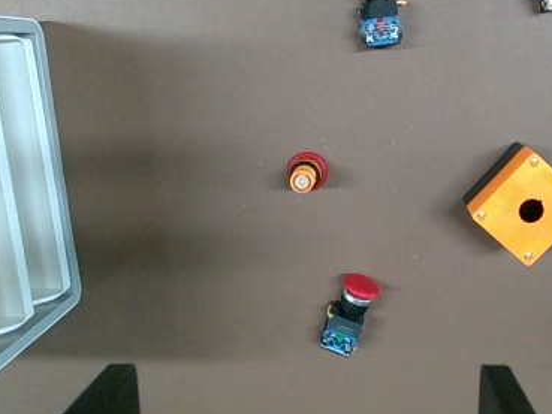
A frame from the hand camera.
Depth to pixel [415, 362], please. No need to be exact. approx. 60 cm
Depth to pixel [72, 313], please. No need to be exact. approx. 65 cm
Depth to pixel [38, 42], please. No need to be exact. approx. 57 cm
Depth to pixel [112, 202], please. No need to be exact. approx. 61 cm
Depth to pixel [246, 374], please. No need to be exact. approx. 64 cm
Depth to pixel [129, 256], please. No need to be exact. approx. 62 cm
